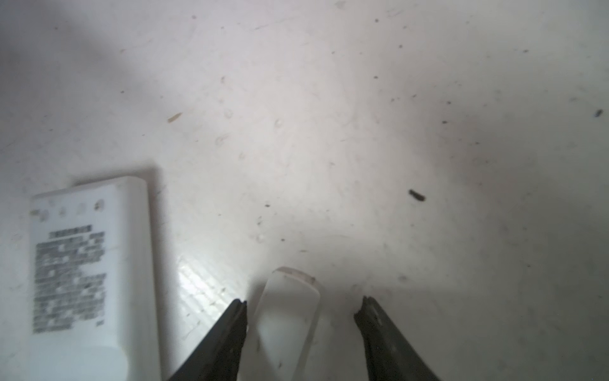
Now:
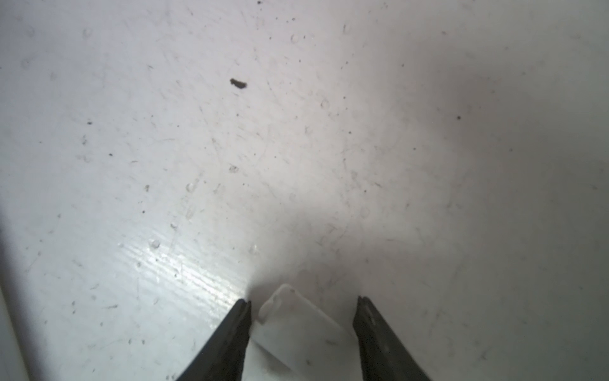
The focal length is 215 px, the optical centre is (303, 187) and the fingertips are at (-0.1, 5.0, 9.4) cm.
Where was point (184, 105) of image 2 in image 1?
[360, 206]
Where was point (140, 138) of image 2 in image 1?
[313, 229]
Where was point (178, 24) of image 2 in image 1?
[363, 129]
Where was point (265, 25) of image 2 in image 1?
[447, 144]
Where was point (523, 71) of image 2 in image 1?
out of view
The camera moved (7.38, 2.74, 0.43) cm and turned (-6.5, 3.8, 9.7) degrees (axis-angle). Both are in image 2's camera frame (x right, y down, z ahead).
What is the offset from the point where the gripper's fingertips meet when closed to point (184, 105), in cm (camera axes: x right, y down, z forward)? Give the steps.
In image 1: (360, 206)
Lens distortion: small
With the camera's turn undone = (360, 206) rotated by (6.5, -3.8, -9.7) degrees = (345, 173)
Parallax in x = 345 - 184 = 161 px
Pixels from centre = 345 - 303 = 42 px
Depth = (focal length · move right - pixels from centre · move ahead) / parallax = (215 · 7.38 - 42 · 0.43) / 161 = (1586.7 - 18.06) / 161 = 1568.64 / 161 = 9.7 cm
Right of the camera ≈ -5.4 cm
Down from the camera ≈ -3.5 cm
From the fingertips = (right, down, depth) - fingertips = (-5.4, -3.5, 9.7) - (-0.1, 5.0, 9.4) = (-5.3, -8.5, 0.3) cm
If I closed now, would that point be between the fingertips? no
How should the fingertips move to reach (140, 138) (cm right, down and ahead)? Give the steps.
In image 1: (313, 229)
Lens distortion: small
With the camera's turn undone = (313, 229) rotated by (6.5, -3.8, -9.7) degrees = (304, 203)
Parallax in x = 304 - 140 = 164 px
Pixels from centre = 304 - 303 = 1 px
Depth = (focal length · move right - pixels from centre · move ahead) / parallax = (215 · 7.38 - 1 · 0.43) / 164 = (1586.7 - 0.43) / 164 = 1586.27 / 164 = 9.7 cm
Right of the camera = (x - centre x) · depth / focal length = (140 - 303) · 9.7 / 215 = -7.4 cm
Down from the camera = (y - centre y) · depth / focal length = (138 - 187) · 9.7 / 215 = -2.2 cm
From the fingertips = (right, down, depth) - fingertips = (-7.4, -2.2, 9.7) - (-0.1, 5.0, 9.4) = (-7.3, -7.2, 0.3) cm
If I closed now, would that point be between the fingertips? no
